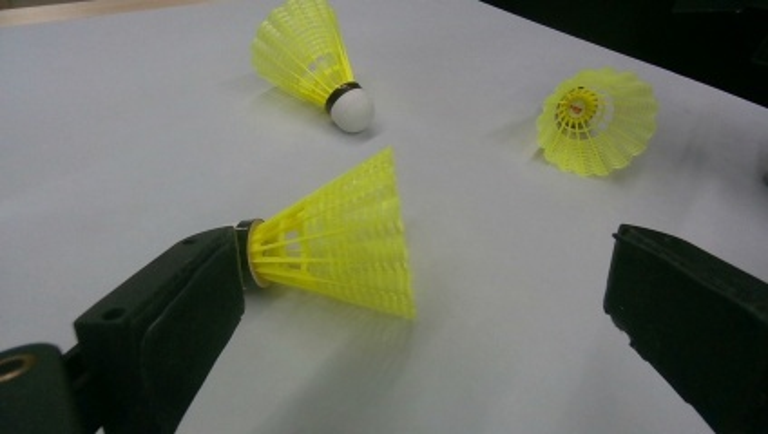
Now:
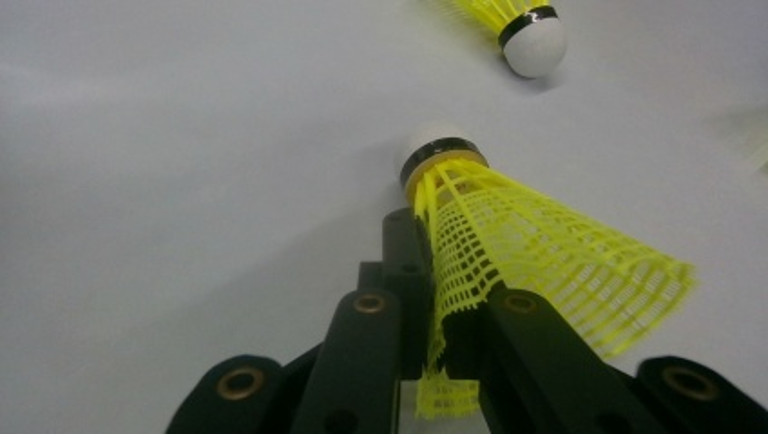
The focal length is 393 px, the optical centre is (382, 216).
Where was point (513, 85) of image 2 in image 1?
[345, 140]
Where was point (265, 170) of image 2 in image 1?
[151, 242]
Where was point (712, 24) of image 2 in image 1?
[488, 71]
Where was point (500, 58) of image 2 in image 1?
[332, 124]
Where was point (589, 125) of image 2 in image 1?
[406, 155]
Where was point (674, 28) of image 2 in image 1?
[462, 78]
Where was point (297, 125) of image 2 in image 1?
[175, 204]
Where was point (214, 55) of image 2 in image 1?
[96, 168]
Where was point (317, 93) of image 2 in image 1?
[188, 177]
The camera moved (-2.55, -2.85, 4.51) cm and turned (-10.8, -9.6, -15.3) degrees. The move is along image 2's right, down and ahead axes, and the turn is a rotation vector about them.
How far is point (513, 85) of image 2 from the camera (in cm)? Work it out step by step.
Same point in image 1: (345, 140)
Lens distortion: small
Corrected for the turn = (345, 140) rotated by (10.8, 9.6, 15.3) degrees = (443, 61)
Disparity in x = 443 − 513 = -70 px
Pixels from centre = 443 − 382 = 61 px
Depth = (focal length × move right − pixels from centre × move ahead) / disparity = (393 × (-2.55) − 61 × 4.51) / (-70) = (-1002.15 − 275.11) / (-70) = -1277.26 / (-70) = 18.2 cm
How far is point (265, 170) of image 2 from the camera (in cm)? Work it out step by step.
Same point in image 1: (151, 242)
Lens distortion: small
Corrected for the turn = (151, 242) rotated by (10.8, 9.6, 15.3) degrees = (239, 119)
Disparity in y = 119 − 170 = -51 px
Pixels from centre = 119 − 216 = -97 px
Depth = (focal length × move down − pixels from centre × move ahead) / disparity = (393 × (-2.85) − (-97) × 4.51) / (-51) = (-1120.05 − (-437.47)) / (-51) = -682.58 / (-51) = 13.4 cm
